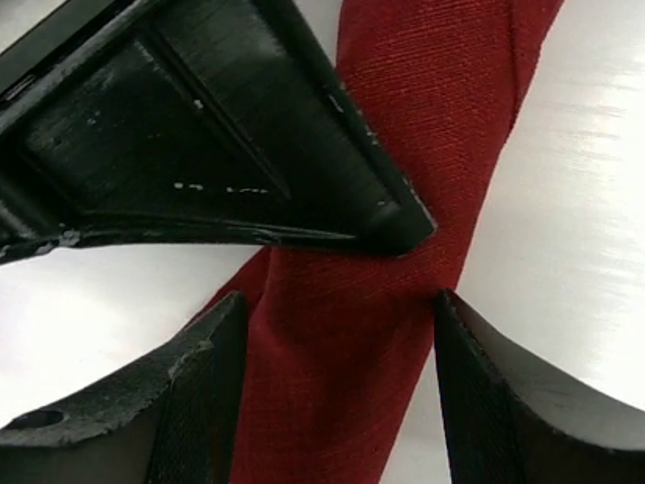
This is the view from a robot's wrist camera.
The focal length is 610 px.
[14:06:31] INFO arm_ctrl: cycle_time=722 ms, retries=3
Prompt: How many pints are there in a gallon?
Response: There are 8 pints in a gallon.

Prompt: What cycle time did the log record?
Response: 722 ms

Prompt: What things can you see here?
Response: A red cloth, a black plastic object and gripper fingers

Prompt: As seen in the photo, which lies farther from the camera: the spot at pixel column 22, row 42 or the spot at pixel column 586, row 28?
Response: The spot at pixel column 586, row 28.

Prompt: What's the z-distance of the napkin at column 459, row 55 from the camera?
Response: 13.8 cm.

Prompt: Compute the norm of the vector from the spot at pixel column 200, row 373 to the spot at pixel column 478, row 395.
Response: 4.6 cm.

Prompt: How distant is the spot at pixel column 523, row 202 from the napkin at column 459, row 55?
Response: 4.6 cm.

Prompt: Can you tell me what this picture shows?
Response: A close-up of a gripper's two dark fingers by a folded red cloth on a white surface, with a scuffed black plastic object partly over the cloth.

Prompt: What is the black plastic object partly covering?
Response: The red cloth

